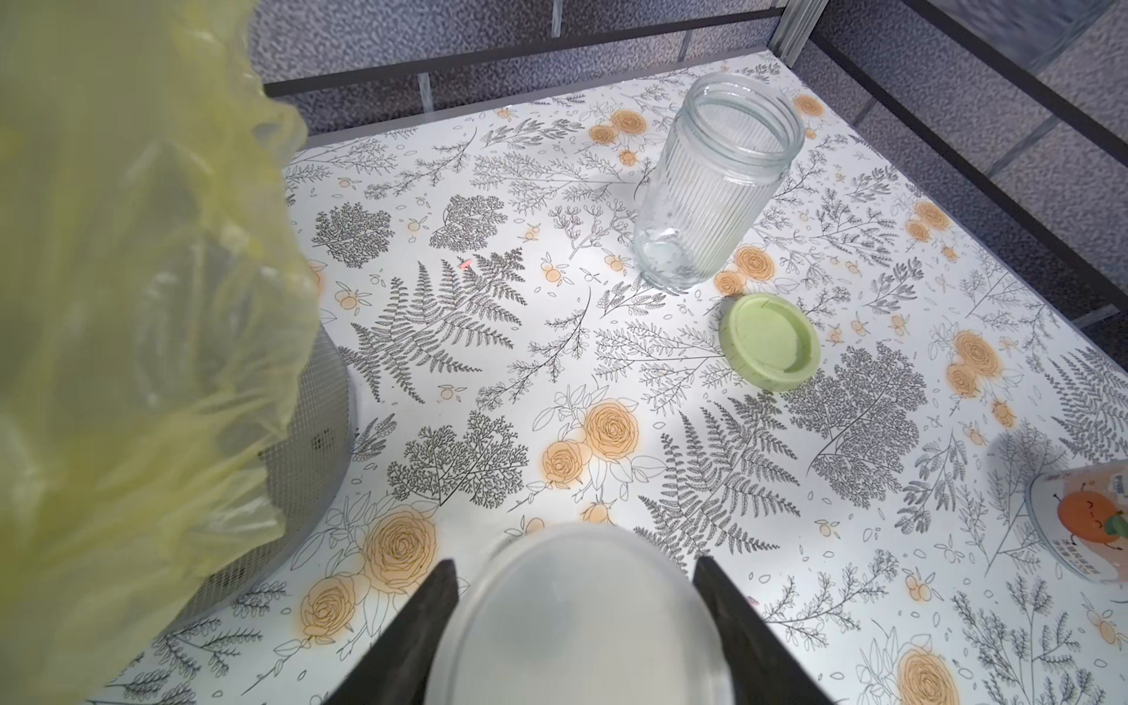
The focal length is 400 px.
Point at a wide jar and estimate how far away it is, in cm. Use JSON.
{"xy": [742, 106], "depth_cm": 26.6}
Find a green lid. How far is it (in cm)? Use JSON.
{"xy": [769, 341], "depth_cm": 32.9}
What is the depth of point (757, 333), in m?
0.331
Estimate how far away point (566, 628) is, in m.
0.075
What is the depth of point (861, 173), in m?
0.470
